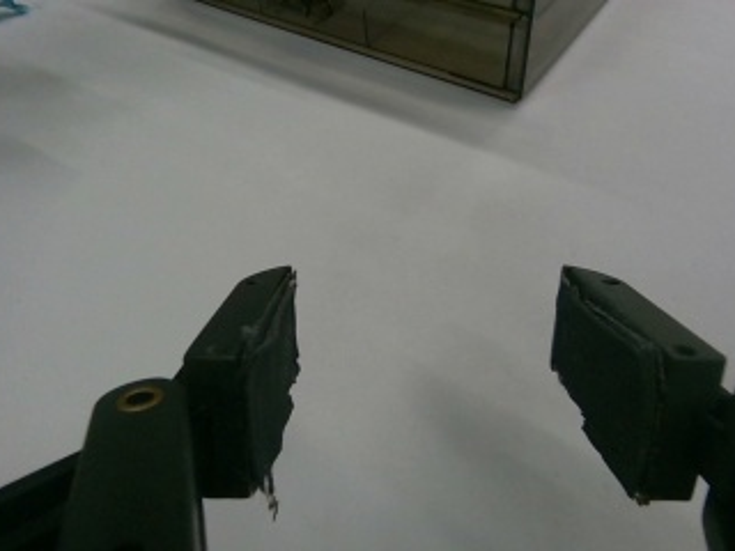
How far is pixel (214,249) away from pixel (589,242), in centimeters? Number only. 13.2
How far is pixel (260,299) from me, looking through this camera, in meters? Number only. 0.086
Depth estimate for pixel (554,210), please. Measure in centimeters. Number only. 17.6
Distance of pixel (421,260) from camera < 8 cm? no
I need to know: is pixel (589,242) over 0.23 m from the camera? no
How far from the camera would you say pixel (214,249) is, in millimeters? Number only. 185
